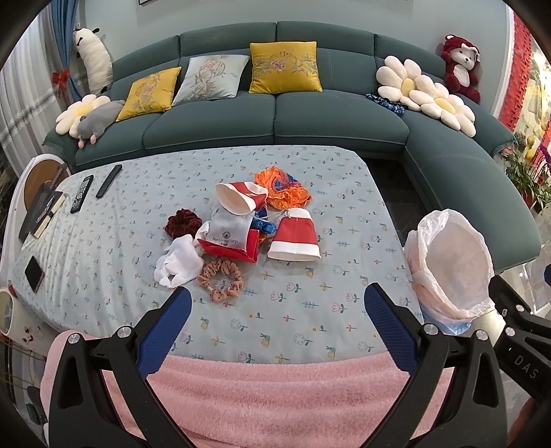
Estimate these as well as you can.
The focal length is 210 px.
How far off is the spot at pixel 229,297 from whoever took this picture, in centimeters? 31.9 centimeters
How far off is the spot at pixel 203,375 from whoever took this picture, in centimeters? 22.0 centimeters
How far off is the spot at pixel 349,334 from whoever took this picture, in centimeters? 27.5 centimeters
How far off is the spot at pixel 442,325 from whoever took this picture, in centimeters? 25.8 centimeters
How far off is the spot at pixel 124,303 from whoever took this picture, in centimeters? 29.9 centimeters
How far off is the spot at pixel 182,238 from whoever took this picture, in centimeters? 34.0 centimeters
